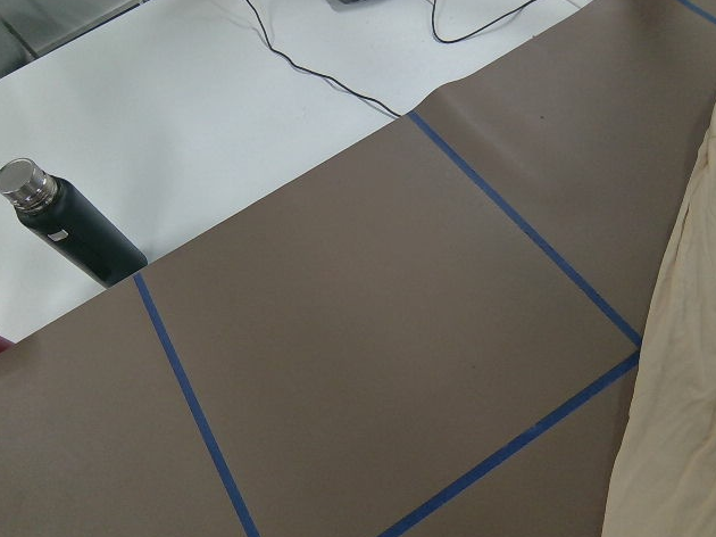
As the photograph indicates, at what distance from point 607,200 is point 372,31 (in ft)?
1.81

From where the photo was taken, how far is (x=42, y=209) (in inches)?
23.07

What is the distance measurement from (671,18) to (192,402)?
768mm

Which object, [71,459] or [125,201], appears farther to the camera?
[125,201]

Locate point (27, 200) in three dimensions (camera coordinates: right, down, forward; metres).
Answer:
(-0.360, -0.074, 0.574)

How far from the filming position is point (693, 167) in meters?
0.59

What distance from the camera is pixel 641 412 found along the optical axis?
473 mm

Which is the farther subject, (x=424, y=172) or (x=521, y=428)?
(x=424, y=172)

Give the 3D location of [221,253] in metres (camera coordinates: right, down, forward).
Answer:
(-0.163, -0.018, 0.632)

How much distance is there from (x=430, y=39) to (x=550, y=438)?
69.5 centimetres

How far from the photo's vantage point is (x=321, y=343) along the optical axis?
0.56 m

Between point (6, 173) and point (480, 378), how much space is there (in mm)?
548

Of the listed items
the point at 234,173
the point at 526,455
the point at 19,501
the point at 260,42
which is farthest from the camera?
the point at 260,42

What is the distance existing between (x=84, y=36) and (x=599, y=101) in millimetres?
974

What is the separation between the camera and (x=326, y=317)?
1.872 ft

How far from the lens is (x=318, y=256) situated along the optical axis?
1.997 feet

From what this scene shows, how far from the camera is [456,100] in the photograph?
688mm

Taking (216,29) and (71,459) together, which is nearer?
(71,459)

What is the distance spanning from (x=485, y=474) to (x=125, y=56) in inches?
38.38

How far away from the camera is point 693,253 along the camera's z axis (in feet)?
1.76

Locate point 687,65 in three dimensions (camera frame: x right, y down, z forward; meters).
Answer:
(0.411, -0.254, 0.659)

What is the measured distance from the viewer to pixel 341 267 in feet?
1.96

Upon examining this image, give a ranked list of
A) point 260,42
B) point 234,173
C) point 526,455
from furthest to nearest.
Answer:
point 260,42, point 234,173, point 526,455
